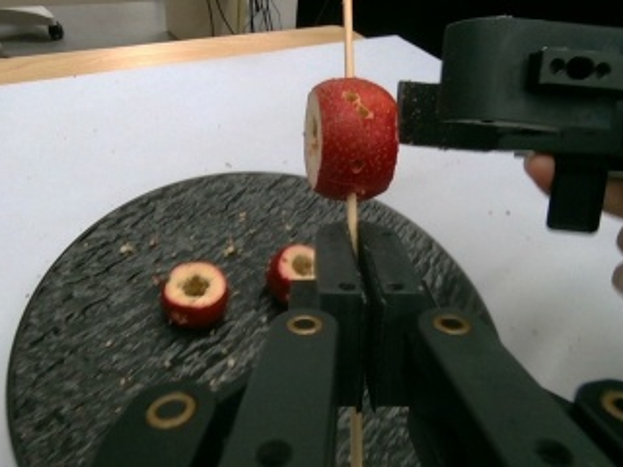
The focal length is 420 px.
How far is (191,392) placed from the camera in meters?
0.062

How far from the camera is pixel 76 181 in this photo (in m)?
0.261

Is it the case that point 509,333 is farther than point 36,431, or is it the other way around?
point 509,333

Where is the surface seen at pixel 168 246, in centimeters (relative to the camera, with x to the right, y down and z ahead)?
(-7.4, 0.6, 21.8)

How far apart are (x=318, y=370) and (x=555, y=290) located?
253 mm

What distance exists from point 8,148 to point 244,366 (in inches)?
8.68

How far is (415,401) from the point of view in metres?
0.075

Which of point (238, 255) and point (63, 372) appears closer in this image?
point (63, 372)

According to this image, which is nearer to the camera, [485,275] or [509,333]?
[509,333]

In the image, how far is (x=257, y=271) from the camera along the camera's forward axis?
0.729 ft

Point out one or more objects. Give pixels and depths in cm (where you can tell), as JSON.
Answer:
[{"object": "skewer", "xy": [349, 39]}, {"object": "dark round plate", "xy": [92, 370], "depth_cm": 16.4}]

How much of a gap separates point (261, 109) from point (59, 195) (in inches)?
6.93

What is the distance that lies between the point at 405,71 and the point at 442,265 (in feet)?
1.059

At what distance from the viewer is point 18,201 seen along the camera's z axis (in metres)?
0.242

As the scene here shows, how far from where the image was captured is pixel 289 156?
320mm

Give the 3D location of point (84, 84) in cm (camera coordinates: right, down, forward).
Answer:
(-18.5, -12.2, 34.3)

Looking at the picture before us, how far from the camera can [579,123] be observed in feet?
0.328

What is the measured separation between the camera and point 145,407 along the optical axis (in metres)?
0.058
